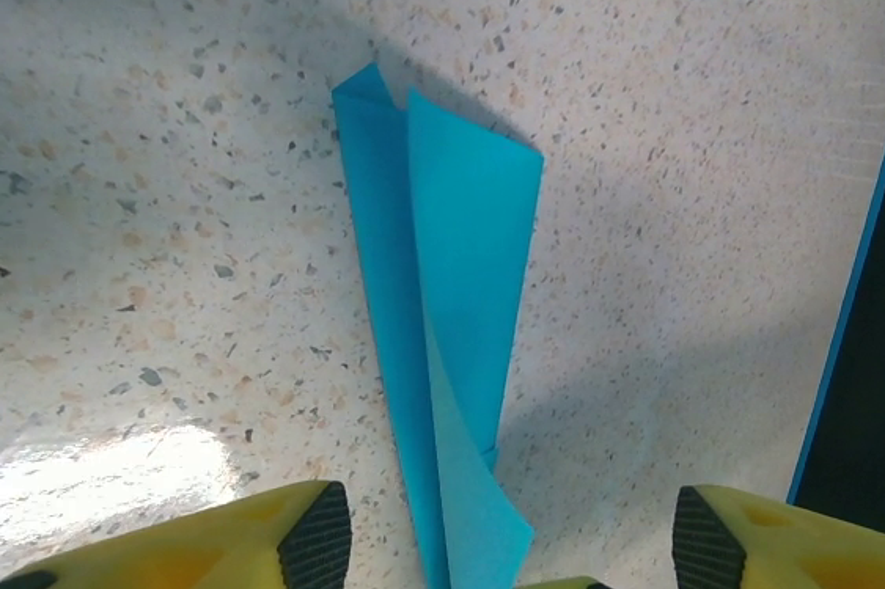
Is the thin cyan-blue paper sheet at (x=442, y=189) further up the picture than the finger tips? yes
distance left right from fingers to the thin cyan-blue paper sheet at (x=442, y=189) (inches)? left 0.8 inches
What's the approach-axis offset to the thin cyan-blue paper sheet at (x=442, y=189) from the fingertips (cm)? 9.5 centimeters
